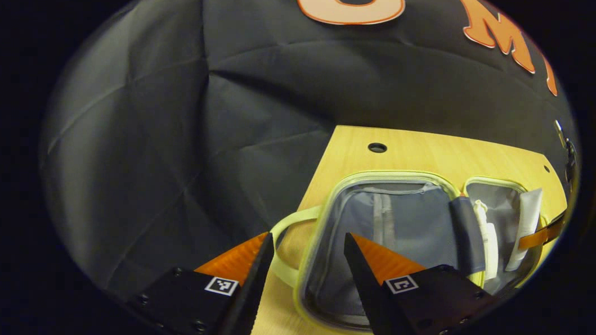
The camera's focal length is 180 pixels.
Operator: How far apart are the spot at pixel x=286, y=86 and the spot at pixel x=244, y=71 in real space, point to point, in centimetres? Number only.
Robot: 16.6
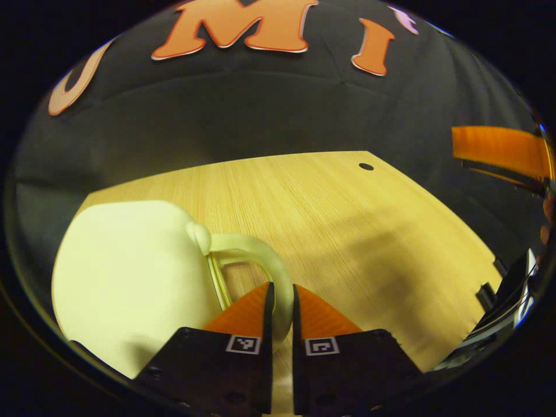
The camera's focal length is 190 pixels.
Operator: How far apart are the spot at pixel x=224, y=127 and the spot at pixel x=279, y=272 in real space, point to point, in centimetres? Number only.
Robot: 44.5
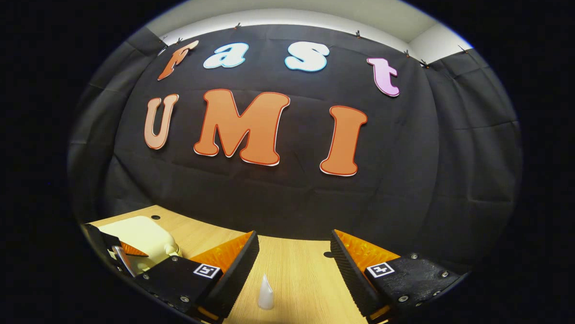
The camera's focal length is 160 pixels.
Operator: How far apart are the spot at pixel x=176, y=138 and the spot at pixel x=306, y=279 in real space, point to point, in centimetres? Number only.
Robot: 80.5
